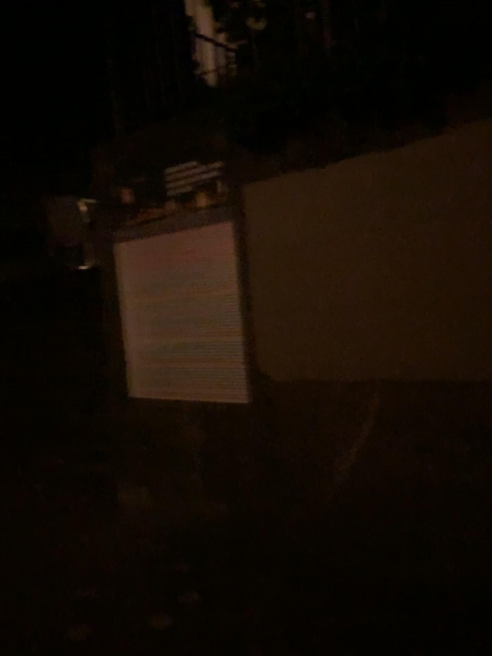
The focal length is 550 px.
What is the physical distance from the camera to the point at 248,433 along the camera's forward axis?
2.72 meters

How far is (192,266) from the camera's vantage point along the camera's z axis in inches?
112

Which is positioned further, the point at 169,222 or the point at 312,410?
the point at 169,222

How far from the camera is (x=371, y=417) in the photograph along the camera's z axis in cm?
233

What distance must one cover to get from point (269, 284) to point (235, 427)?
2.46ft

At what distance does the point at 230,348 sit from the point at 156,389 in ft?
1.91

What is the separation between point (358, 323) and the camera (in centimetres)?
233

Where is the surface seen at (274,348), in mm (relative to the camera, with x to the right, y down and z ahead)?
(138, 131, 2596)

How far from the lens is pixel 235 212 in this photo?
2.65m

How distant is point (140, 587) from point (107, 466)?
2.75 feet

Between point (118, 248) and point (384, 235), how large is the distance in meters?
1.57

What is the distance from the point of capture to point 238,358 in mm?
2723

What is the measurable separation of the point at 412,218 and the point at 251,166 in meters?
0.82

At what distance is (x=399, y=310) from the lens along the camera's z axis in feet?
7.29

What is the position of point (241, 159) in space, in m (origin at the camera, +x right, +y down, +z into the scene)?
(-0.02, -0.76, 2.60)

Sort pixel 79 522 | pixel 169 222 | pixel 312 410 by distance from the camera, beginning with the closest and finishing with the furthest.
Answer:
1. pixel 312 410
2. pixel 169 222
3. pixel 79 522

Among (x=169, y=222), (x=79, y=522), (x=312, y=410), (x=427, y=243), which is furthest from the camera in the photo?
(x=79, y=522)

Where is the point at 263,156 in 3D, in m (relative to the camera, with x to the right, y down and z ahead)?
(0.09, -0.75, 2.53)

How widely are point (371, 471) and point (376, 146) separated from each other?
1.36m

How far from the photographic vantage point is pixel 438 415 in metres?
2.16

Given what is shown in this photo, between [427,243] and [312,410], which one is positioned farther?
[312,410]

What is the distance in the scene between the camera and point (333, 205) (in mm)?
2354
